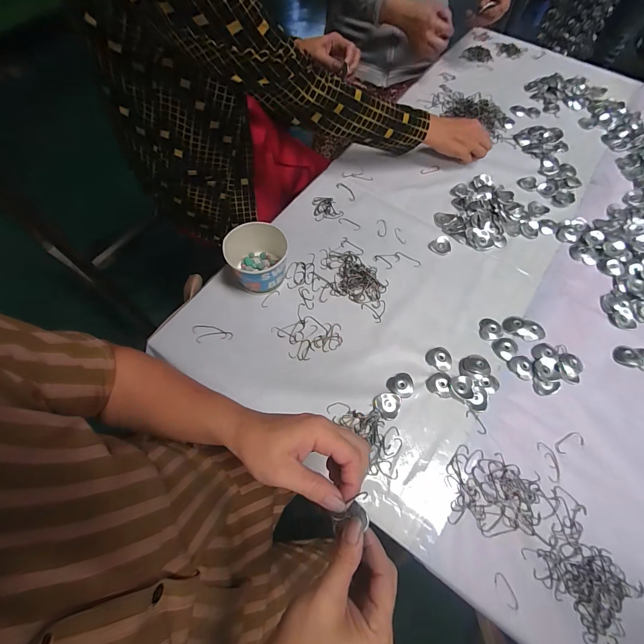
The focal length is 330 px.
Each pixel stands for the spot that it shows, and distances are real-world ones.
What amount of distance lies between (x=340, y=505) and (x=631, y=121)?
39.77 inches

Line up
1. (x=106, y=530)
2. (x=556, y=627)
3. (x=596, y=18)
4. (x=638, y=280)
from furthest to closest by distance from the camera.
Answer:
(x=596, y=18) > (x=638, y=280) > (x=556, y=627) > (x=106, y=530)

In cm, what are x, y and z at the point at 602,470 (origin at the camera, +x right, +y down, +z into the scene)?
(36.2, 19.1, 42.3)

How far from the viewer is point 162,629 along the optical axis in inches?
9.71

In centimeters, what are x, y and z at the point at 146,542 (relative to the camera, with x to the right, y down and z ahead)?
(-13.8, 17.4, 25.9)

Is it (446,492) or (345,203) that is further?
(345,203)

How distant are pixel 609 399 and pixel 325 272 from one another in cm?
45.5

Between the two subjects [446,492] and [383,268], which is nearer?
[446,492]

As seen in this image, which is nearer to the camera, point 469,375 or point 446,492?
point 446,492

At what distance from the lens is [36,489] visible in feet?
0.685

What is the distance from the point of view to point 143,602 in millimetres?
234

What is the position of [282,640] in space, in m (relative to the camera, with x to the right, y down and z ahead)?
(-0.028, 0.224, 0.230)

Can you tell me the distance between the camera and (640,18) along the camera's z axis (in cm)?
151.0

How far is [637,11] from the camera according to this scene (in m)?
1.491

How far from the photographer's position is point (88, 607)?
204 millimetres

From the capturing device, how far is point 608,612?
356 millimetres

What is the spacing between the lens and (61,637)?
0.190 m

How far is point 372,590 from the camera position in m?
0.246

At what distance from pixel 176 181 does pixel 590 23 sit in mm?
1933

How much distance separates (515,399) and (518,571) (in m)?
0.202

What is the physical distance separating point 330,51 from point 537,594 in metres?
0.876

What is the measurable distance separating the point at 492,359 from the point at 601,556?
9.90 inches

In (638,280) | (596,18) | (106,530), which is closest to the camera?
(106,530)
